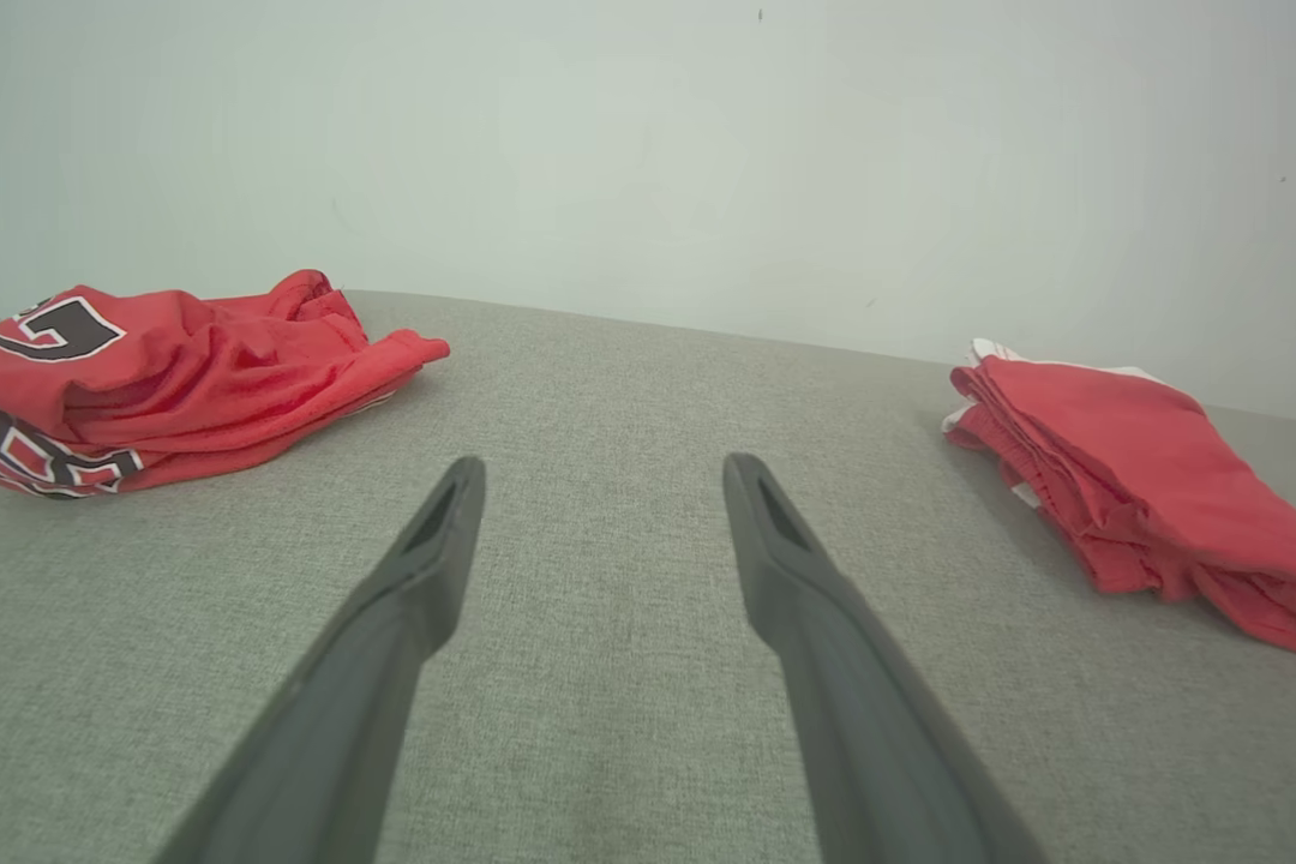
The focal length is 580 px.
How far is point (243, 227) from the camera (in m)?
0.63
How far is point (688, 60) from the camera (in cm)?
53.2
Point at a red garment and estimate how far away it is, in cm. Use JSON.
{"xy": [119, 394], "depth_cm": 23.4}
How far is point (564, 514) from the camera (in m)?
0.26
